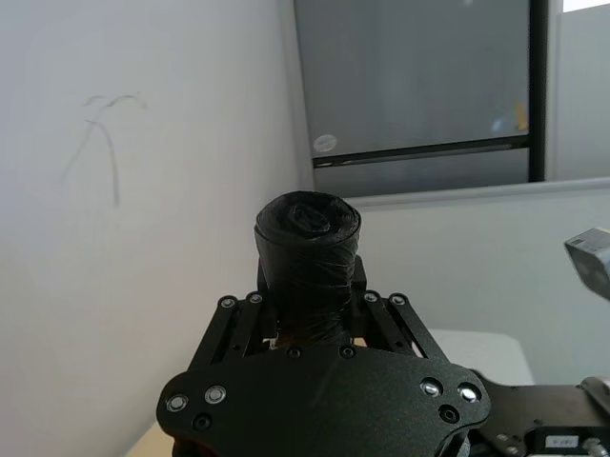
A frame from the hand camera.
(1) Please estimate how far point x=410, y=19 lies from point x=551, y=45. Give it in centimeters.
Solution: approx. 33.4 centimeters
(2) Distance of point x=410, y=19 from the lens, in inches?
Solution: approx. 37.1 inches
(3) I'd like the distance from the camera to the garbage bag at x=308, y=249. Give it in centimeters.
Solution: approx. 13.7 centimeters
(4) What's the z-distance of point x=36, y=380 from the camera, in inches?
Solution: approx. 14.9 inches
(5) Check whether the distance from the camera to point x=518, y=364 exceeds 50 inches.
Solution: no
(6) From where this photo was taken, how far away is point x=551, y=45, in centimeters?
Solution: approx. 86.9 centimeters
